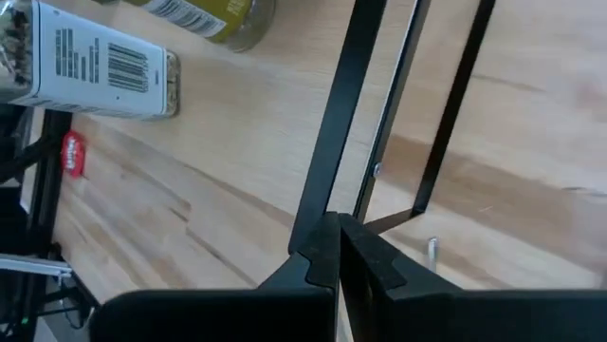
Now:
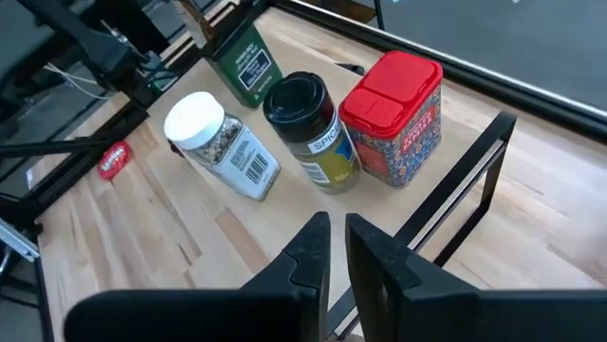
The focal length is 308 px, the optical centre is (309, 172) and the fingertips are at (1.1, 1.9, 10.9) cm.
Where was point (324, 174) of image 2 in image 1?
[202, 10]
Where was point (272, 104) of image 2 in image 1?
out of view
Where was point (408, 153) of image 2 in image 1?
out of view
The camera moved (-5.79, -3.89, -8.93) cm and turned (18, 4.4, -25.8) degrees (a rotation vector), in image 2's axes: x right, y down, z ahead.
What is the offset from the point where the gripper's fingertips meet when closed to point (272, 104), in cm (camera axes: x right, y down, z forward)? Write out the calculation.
Same point in image 1: out of view, so can't triangulate
Depth ≈ 20.0 cm
Right of the camera = (x − centre x) × depth ÷ focal length = (272 − 309) × 20.0 ÷ 308 = -2.4 cm
Down from the camera = (y − centre y) × depth ÷ focal length = (104 − 172) × 20.0 ÷ 308 = -4.4 cm
From the fingertips = (right, down, depth) − fingertips = (-2.4, -4.4, 20.0) − (1.1, 1.9, 10.9) = (-3.5, -6.3, 9.1) cm
Between the fingers? no
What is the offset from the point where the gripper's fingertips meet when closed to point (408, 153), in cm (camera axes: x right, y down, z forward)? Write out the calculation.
Same point in image 1: out of view, so can't triangulate
Depth ≈ 22.2 cm
Right of the camera = (x − centre x) × depth ÷ focal length = (408 − 309) × 22.2 ÷ 308 = 7.1 cm
Down from the camera = (y − centre y) × depth ÷ focal length = (153 − 172) × 22.2 ÷ 308 = -1.4 cm
From the fingertips = (right, down, depth) − fingertips = (7.1, -1.4, 22.2) − (1.1, 1.9, 10.9) = (6.0, -3.3, 11.3) cm
Between the fingers? no
